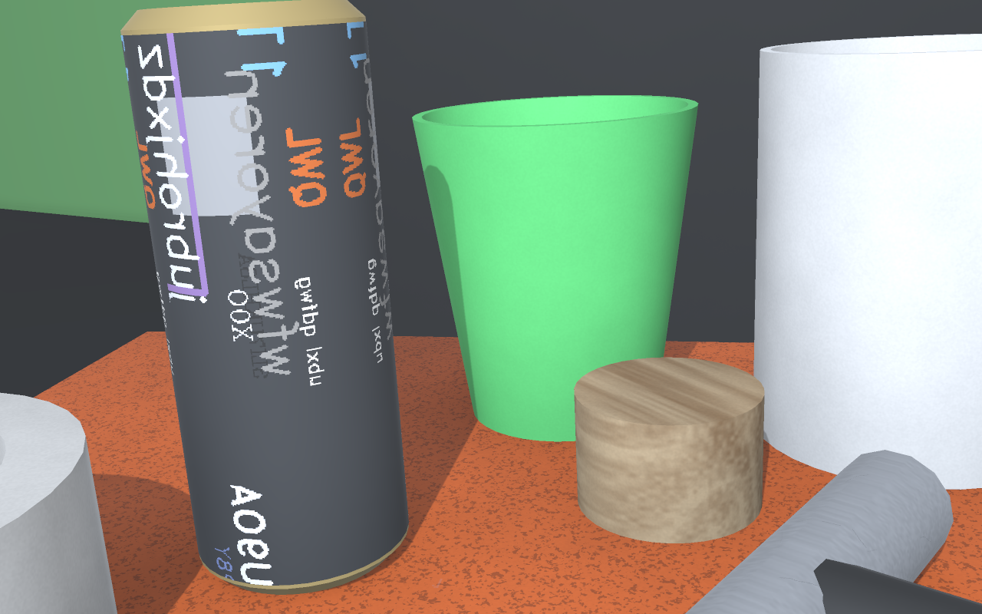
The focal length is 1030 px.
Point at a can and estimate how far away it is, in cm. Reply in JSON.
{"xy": [273, 285], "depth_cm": 21.8}
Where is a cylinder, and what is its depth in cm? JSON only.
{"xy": [670, 449], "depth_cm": 24.9}
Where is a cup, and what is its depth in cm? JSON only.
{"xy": [555, 242], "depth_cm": 29.2}
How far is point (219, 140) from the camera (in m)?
0.209
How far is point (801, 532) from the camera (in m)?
0.206
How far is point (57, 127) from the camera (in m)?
4.316
